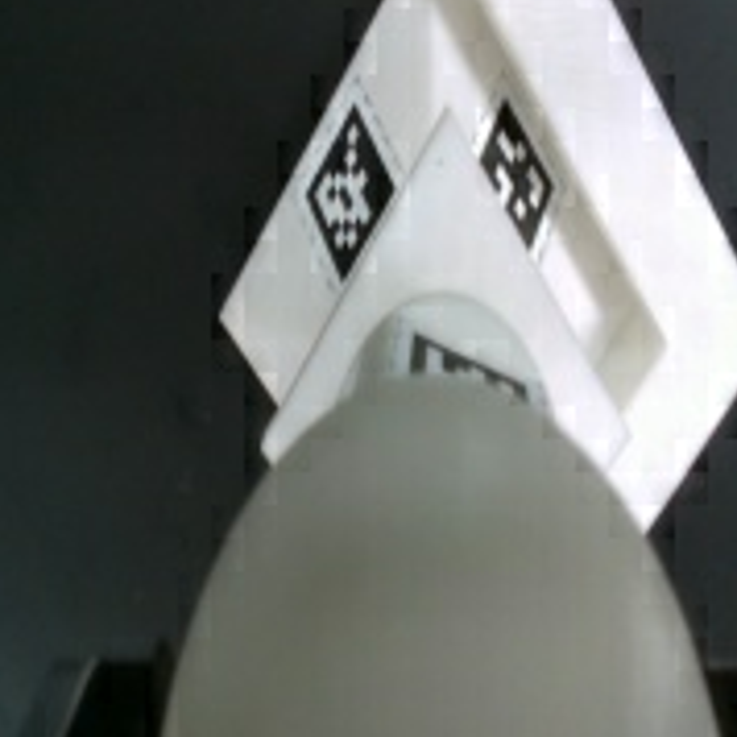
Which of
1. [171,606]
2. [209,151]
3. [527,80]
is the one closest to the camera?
[527,80]

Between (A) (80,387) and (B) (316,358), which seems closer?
(B) (316,358)

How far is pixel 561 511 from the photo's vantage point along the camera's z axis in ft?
0.23

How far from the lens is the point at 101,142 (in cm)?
19.1

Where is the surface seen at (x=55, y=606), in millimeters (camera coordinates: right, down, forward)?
(-103, 44, 219)

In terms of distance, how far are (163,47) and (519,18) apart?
9.8 centimetres

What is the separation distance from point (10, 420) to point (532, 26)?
0.17 m

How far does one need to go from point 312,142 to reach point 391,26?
28mm

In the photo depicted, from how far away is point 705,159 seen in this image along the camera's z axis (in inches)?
7.40

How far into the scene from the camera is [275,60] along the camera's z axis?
7.30 inches

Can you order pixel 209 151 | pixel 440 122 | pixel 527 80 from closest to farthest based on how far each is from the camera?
pixel 440 122 → pixel 527 80 → pixel 209 151

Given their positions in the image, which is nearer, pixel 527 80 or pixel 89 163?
pixel 527 80

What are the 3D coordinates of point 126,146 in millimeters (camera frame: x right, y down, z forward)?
(-70, -36, 191)

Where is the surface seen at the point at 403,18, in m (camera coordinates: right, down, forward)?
(0.009, -0.051, 0.171)

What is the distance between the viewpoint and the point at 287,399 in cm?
13.9

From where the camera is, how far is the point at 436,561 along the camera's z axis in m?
0.07

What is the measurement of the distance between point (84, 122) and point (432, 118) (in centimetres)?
10.0

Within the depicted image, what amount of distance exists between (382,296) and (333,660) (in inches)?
2.90

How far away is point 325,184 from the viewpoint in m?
0.18

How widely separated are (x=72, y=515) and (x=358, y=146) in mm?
116

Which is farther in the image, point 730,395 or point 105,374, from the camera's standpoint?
point 105,374

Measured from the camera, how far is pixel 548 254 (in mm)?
182

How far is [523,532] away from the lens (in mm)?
68
